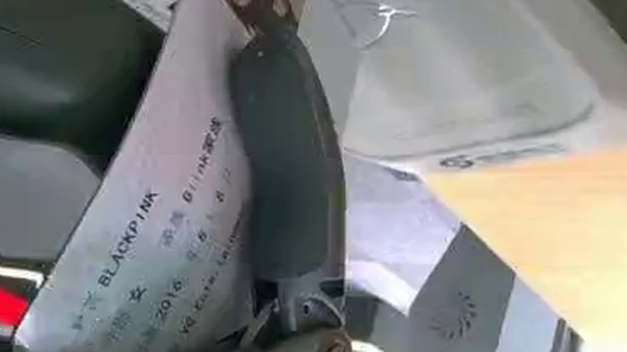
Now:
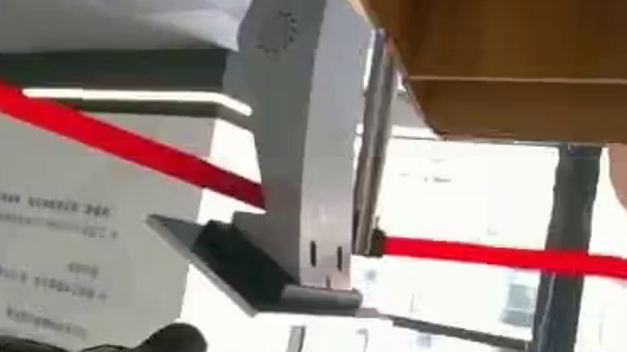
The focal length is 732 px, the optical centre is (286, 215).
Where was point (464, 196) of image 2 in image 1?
out of view
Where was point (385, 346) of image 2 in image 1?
out of view
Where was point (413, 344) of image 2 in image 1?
out of view
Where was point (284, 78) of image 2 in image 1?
out of view
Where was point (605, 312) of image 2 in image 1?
out of view
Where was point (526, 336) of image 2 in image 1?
out of view
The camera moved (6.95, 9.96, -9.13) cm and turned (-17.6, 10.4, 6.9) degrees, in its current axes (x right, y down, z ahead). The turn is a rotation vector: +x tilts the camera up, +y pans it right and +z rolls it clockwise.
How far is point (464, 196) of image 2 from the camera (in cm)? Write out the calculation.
Match in image 1: out of view, so can't triangulate
Depth ≈ 368.3 cm
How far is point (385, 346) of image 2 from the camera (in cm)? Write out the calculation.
Match in image 1: out of view, so can't triangulate
Depth ≈ 377.7 cm
